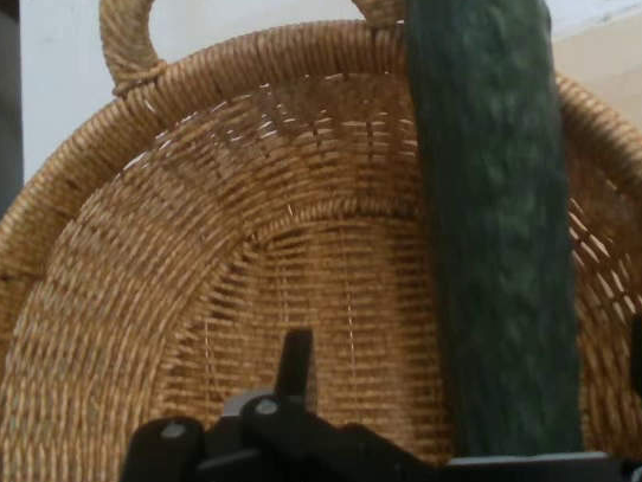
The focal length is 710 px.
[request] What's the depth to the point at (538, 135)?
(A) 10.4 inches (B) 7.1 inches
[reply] B
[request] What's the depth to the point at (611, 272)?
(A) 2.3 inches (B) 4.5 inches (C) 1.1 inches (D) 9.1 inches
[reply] D
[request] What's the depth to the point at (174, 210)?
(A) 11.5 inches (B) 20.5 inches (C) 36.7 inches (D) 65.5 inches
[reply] A
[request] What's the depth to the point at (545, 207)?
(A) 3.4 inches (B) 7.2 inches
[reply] B
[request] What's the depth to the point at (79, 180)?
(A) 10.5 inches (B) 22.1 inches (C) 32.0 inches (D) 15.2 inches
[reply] A
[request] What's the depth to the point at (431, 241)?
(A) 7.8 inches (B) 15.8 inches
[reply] A
